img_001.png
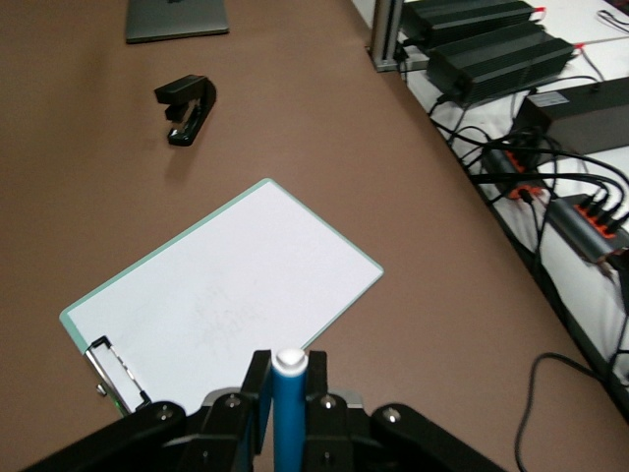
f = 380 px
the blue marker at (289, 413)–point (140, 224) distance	41.9 cm
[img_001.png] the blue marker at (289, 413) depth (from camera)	15.6 cm
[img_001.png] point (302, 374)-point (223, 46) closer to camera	point (302, 374)
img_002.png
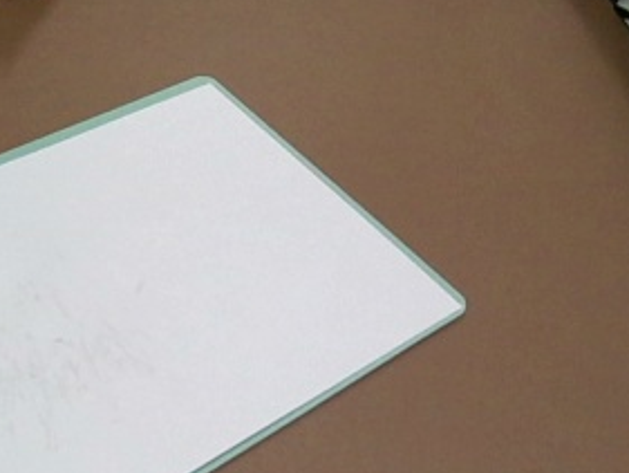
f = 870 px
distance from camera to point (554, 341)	40.9 cm
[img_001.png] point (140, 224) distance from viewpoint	50.0 cm
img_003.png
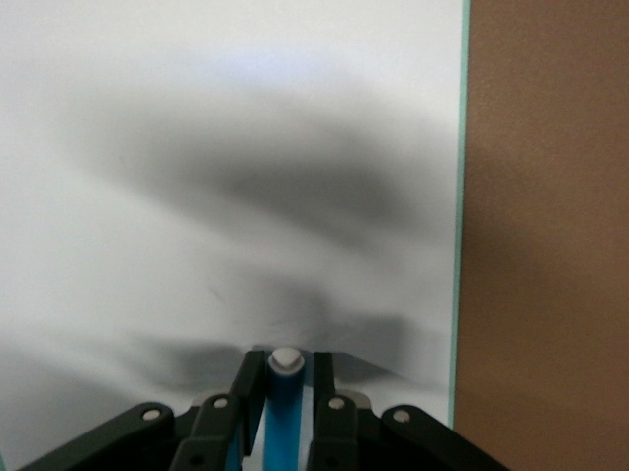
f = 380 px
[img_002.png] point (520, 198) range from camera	48.0 cm
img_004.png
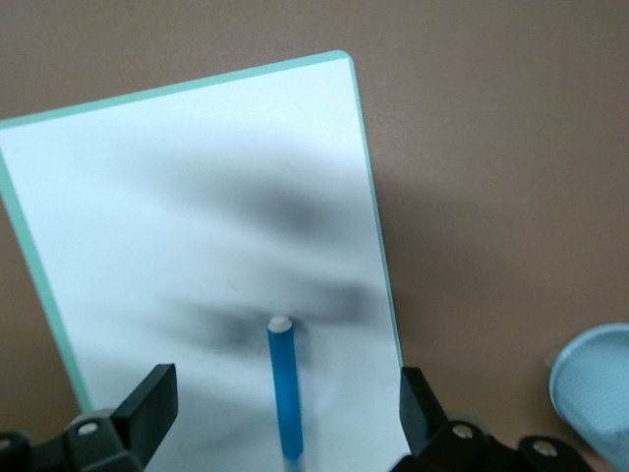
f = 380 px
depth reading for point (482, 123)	22.7 cm
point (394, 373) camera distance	25.7 cm
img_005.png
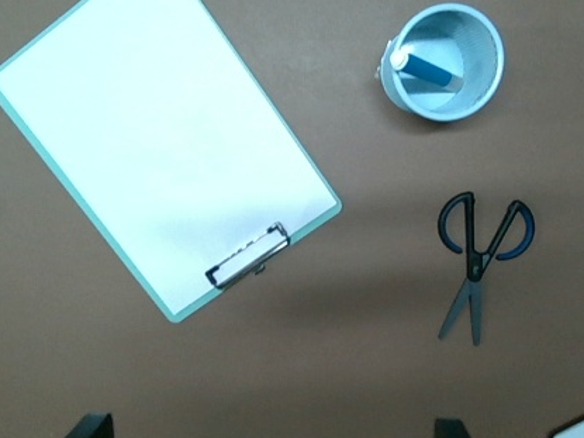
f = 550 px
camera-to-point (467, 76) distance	50.4 cm
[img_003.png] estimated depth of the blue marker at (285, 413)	15.6 cm
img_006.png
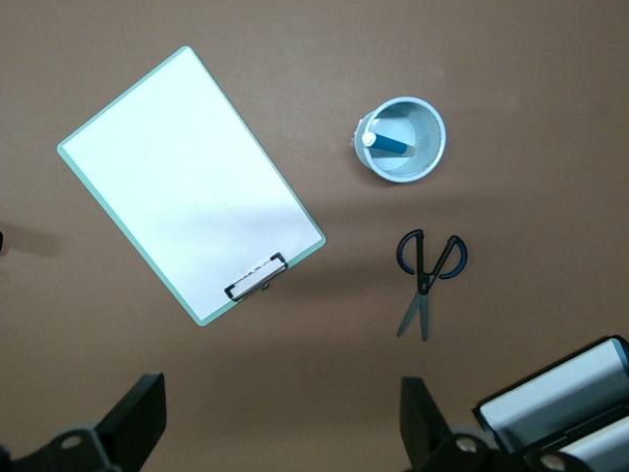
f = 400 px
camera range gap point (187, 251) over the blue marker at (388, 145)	10.0 cm
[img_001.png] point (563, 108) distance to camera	54.5 cm
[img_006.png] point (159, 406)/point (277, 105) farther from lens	point (277, 105)
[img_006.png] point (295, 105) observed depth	51.9 cm
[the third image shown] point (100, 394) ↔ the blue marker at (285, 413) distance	8.6 cm
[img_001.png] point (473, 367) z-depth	39.7 cm
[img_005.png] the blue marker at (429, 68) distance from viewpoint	45.3 cm
